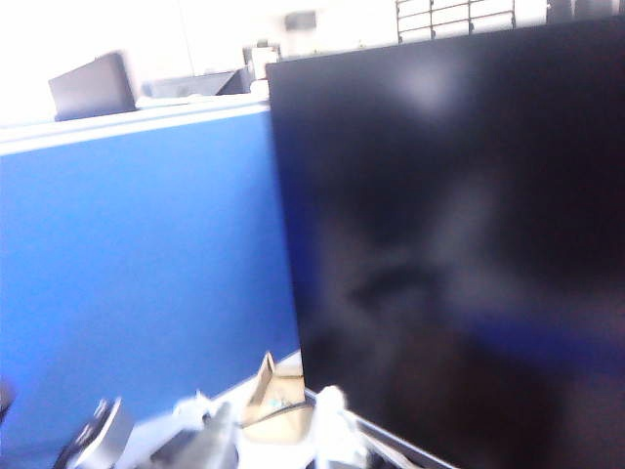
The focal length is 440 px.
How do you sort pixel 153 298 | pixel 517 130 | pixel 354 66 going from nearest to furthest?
pixel 517 130, pixel 354 66, pixel 153 298

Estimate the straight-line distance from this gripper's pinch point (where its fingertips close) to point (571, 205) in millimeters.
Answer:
225

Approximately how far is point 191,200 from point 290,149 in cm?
28.1

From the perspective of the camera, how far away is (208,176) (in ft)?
2.081

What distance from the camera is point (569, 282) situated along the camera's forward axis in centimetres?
26.4

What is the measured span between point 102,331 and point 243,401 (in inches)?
9.64

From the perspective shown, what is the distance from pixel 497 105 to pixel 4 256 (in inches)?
20.57

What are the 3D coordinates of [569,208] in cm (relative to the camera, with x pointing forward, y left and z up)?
(25.3, -14.3, 1.4)

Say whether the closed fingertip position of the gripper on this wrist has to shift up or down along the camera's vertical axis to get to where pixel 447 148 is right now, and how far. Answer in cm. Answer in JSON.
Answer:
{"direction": "up", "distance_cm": 9.3}

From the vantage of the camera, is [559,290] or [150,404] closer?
[559,290]

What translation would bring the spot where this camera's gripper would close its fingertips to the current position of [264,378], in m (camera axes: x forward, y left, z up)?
(0.616, 0.077, -0.196)

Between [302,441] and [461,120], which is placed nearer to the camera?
[461,120]

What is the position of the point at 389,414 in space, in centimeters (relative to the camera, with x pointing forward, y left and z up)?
(41.1, -6.6, -16.8)

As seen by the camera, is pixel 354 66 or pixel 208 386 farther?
pixel 208 386

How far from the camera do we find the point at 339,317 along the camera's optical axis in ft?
1.369

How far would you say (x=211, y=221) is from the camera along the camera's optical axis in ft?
2.128

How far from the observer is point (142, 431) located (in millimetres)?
617

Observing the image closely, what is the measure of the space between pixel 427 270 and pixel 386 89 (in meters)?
0.133

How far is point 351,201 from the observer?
1.186 ft

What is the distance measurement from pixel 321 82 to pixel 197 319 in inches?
17.37

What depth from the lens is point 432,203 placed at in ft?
1.020

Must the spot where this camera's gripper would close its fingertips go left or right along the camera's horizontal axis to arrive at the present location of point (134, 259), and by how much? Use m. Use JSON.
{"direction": "left", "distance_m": 0.234}

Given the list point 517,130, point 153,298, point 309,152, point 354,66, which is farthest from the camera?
point 153,298

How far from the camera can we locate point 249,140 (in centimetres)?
66.6

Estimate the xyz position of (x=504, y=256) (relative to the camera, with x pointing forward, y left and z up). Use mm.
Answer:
(286, -120, -15)

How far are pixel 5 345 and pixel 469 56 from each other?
1.851 feet

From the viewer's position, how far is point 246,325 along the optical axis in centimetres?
72.0
